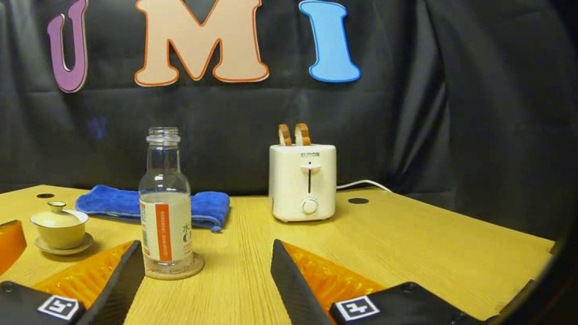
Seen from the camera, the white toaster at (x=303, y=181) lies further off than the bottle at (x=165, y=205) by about 10 inches.
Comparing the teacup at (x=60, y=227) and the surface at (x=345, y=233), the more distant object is the surface at (x=345, y=233).
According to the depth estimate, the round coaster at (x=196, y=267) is 12 inches from the camera.
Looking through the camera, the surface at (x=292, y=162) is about 20 inches away.
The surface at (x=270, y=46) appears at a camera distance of 26 inches.
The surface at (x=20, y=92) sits 18 inches from the camera.
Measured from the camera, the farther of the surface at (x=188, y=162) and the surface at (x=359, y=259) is the surface at (x=188, y=162).
